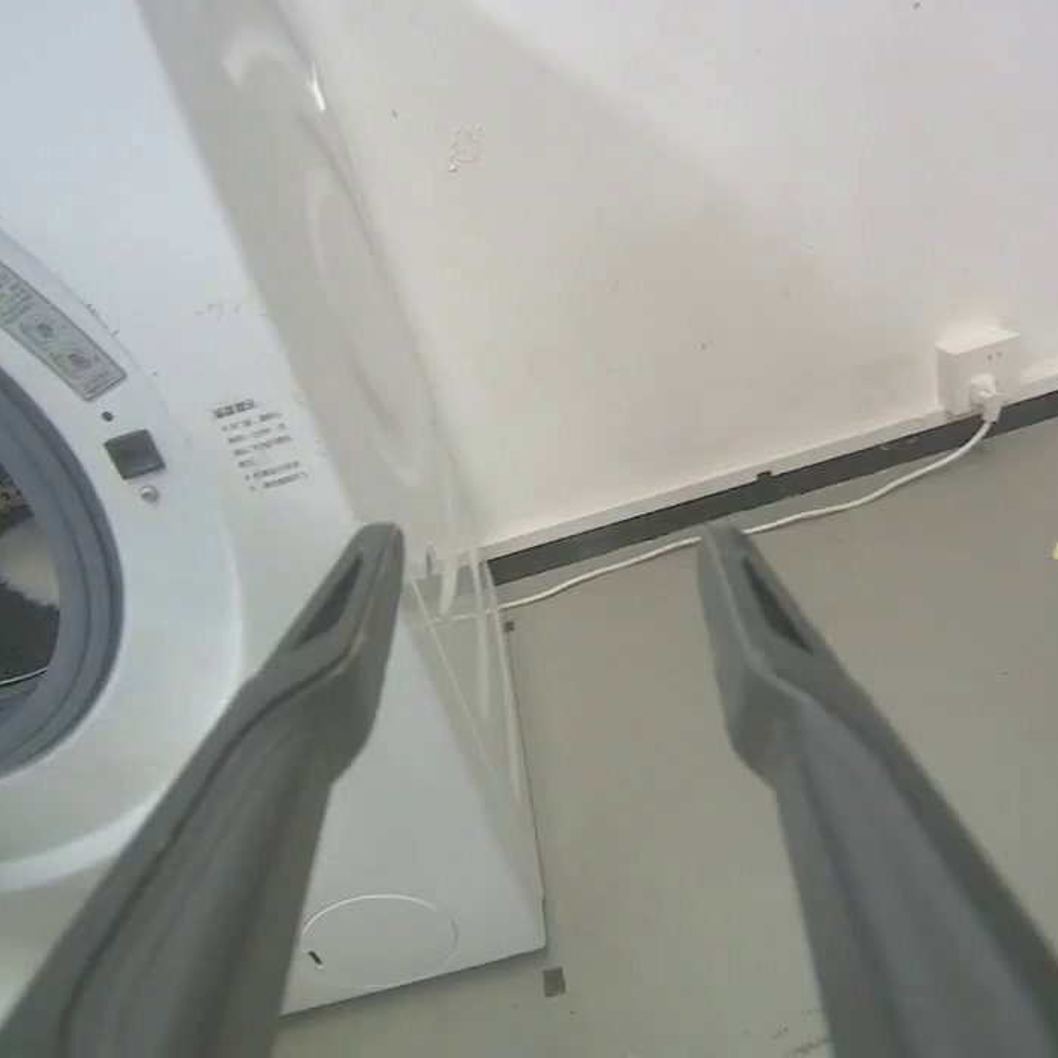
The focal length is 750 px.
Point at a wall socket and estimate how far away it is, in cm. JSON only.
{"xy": [982, 348], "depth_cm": 93.7}
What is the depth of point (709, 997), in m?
0.530
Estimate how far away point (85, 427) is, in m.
0.364
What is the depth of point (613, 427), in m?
0.962
